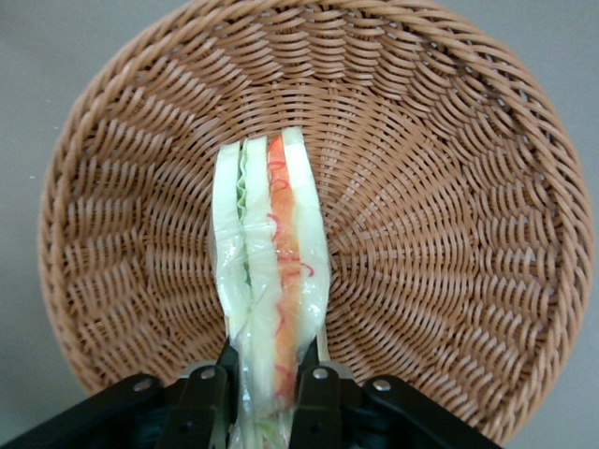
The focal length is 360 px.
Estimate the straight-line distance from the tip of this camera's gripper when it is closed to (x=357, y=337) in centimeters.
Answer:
9.2

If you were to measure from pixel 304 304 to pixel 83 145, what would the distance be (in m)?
0.145

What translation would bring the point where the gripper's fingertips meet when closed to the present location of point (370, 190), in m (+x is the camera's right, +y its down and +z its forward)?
(0.054, -0.076, 0.059)

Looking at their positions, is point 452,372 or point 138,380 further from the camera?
point 452,372

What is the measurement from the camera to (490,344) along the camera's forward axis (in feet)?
0.706

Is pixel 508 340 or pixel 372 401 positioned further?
pixel 508 340

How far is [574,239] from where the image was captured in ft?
0.582

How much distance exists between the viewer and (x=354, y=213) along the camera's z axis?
0.227 m

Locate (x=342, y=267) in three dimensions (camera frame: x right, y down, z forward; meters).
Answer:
(0.026, 0.024, 0.233)

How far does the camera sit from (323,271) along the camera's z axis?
15.0cm

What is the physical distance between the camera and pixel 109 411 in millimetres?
98

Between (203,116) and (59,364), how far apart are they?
0.214 m

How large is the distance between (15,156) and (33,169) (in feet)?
0.047

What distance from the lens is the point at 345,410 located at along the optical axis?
0.345 ft

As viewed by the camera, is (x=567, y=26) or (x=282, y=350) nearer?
(x=282, y=350)

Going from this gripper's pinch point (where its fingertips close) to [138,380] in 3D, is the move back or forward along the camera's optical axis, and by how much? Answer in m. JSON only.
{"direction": "back", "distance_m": 0.052}

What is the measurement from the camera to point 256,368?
0.443 feet

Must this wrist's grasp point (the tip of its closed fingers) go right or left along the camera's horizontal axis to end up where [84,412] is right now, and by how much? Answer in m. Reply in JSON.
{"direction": "left", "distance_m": 0.047}

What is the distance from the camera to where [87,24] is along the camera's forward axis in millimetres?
229

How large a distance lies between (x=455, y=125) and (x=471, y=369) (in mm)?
146

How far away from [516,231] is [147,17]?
0.258 meters

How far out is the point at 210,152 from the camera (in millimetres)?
225

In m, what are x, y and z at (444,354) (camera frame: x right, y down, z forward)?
(0.093, 0.082, 0.236)

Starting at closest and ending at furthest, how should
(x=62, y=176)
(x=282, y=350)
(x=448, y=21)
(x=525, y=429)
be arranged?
(x=282, y=350), (x=448, y=21), (x=62, y=176), (x=525, y=429)

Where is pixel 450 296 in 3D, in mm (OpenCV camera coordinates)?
(95, 43, 231)

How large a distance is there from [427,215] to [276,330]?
5.04 inches

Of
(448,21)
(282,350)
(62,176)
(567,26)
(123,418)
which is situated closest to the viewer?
(123,418)
